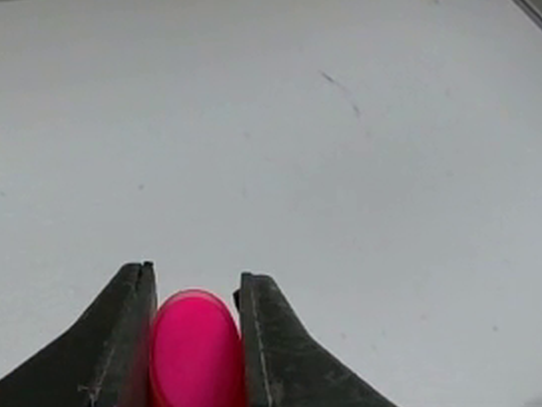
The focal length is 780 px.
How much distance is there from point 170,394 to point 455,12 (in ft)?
2.02

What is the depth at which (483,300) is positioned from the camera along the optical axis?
0.48 meters

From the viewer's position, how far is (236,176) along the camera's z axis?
468mm

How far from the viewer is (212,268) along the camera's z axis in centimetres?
42.1

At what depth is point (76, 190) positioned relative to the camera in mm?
419

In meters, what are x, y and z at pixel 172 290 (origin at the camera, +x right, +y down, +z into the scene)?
(-0.051, 0.045, 0.403)

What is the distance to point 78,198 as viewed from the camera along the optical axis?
417 millimetres

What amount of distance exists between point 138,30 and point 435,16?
0.887 ft

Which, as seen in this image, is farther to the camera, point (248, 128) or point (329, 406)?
point (248, 128)

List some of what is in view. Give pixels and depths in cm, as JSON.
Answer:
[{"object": "pink-capped highlighter", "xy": [194, 400], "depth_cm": 11.9}]

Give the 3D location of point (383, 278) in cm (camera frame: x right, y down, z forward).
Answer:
(6.5, 4.4, 45.9)

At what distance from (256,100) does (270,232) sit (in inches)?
4.23

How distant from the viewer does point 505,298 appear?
1.593ft

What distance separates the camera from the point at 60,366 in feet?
0.31

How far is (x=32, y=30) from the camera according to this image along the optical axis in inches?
19.00

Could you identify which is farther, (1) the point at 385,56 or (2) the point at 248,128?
(1) the point at 385,56

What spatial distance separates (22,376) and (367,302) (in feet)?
1.19

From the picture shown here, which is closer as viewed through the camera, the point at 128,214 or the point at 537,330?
the point at 128,214
